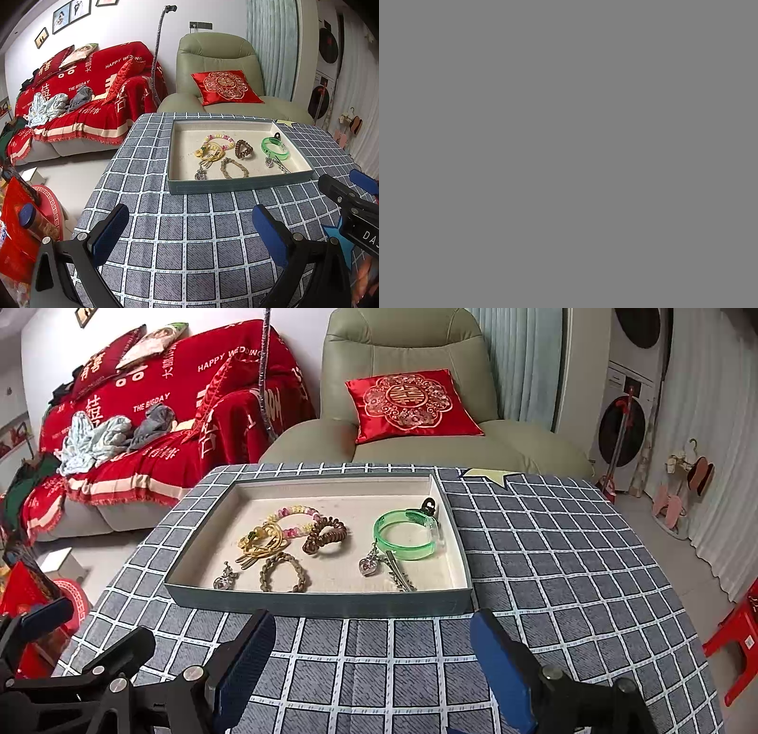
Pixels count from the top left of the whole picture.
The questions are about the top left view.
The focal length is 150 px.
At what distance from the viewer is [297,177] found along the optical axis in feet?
0.746

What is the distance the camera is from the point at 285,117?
722 mm

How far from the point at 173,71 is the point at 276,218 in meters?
1.689

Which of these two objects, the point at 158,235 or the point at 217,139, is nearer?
the point at 158,235

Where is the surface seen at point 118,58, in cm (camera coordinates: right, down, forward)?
(-70.1, -95.9, 113.2)

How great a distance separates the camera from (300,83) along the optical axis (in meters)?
0.917

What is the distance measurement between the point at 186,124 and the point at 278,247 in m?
0.357

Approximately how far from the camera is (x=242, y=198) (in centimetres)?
22.4

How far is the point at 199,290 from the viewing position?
11.8 cm

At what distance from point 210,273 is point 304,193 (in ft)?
0.749

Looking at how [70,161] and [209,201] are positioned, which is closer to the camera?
[209,201]

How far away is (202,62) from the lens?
106.4cm

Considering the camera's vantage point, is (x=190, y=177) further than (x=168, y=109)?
No

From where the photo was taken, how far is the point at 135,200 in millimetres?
225

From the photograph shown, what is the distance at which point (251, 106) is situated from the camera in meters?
0.808

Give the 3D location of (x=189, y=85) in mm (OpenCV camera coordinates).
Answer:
(-2, -539, 1090)

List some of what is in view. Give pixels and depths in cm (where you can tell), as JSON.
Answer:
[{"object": "brown coil hair tie", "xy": [244, 149]}, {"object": "green bangle", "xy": [275, 147]}, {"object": "pastel bead bracelet", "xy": [220, 140]}, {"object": "grey tray", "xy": [237, 184], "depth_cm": 22.3}, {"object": "green armchair", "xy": [220, 70], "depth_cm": 106.6}, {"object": "red-covered sofa", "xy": [87, 115], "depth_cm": 85.3}]

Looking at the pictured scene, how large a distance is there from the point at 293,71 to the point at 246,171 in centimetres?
121.4
